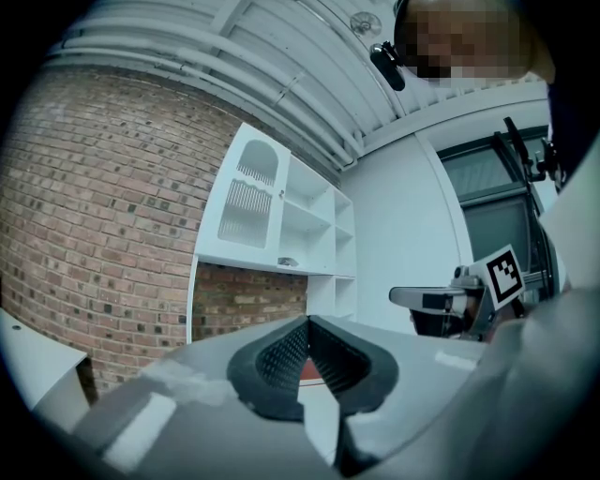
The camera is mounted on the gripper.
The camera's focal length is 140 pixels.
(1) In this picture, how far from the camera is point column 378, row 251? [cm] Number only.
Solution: 116.3
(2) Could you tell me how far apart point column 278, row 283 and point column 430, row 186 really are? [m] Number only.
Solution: 1.458
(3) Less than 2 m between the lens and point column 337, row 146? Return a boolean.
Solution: True
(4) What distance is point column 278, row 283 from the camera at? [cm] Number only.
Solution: 88.6
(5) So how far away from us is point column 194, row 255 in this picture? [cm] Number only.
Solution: 36.5
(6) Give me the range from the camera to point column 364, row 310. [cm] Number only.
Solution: 111.0
